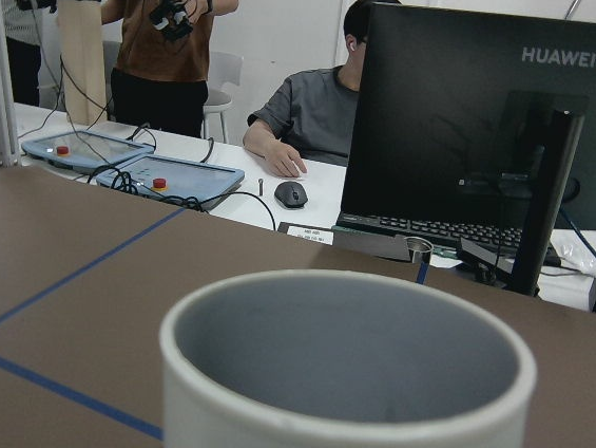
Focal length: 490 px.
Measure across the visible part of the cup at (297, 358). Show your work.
Real span ≈ 8.3 cm
Edges: (164, 358), (533, 358)
Apparent span = 533 − 164 = 369 px
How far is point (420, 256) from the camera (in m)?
0.860
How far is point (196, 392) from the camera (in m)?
0.094
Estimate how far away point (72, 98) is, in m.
1.626
